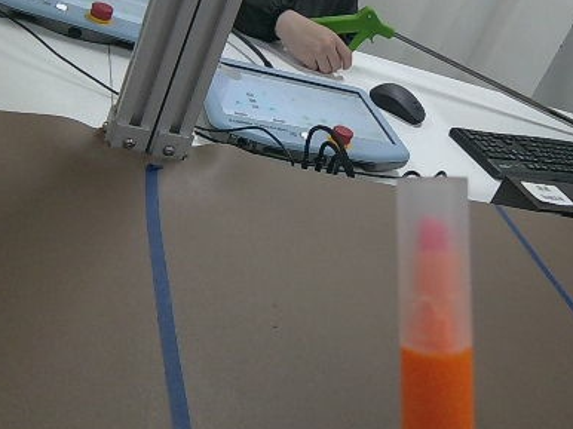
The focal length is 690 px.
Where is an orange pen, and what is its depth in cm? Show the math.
Pixel: (434, 205)
Edge pixels: (402, 330), (471, 329)
Span in pixels = sqrt((471 - 402)^2 + (330 - 329)^2) = 69 px
Actual span: about 1.5 cm
Distance = focal length * actual span / span in pixels = 690 * 1.5 / 69 = 15.0 cm
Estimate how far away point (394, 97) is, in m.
1.207
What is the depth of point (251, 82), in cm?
99.6
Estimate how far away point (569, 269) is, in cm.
73.9
